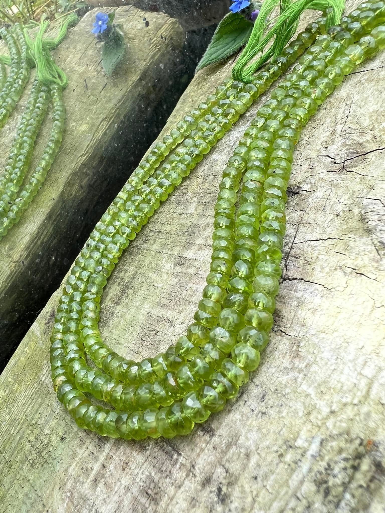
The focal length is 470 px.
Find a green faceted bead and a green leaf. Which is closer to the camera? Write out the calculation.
Green faceted bead: at (194, 408), depth ≈ 10.2 cm
Green leaf: at (227, 39), depth ≈ 17.2 cm
Depths: 10.2 < 17.2
Answer: green faceted bead
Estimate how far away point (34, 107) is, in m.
0.188
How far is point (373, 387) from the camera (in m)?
0.091
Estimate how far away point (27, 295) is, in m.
0.174
